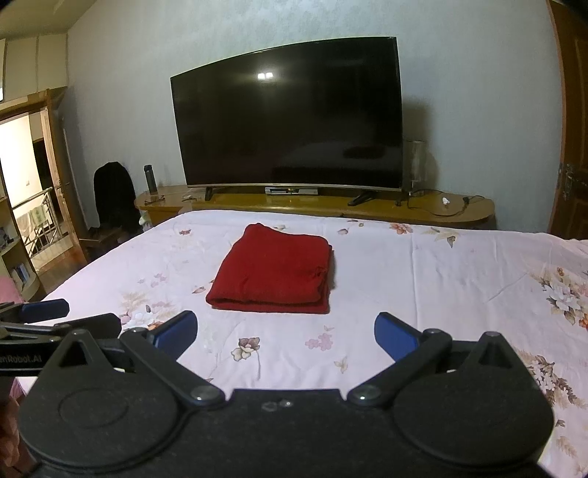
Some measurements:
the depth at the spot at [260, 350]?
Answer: The camera is 16 inches from the spot at [260, 350].
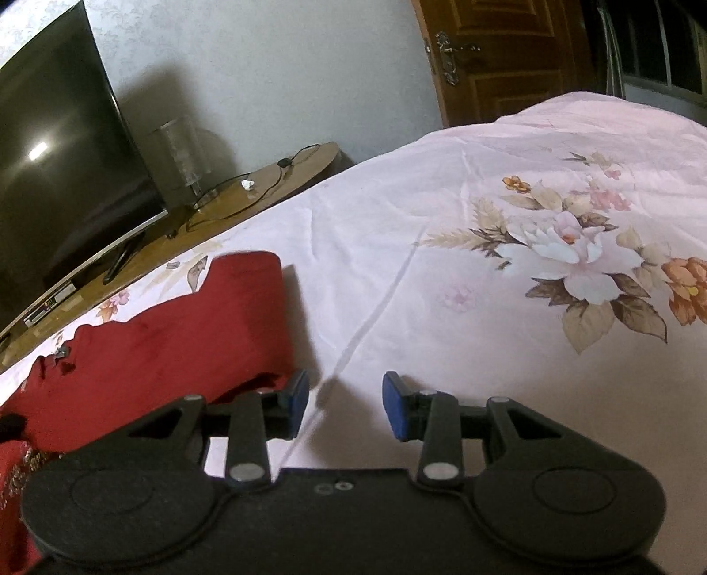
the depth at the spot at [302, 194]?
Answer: The camera is 17 inches from the spot at [302, 194].
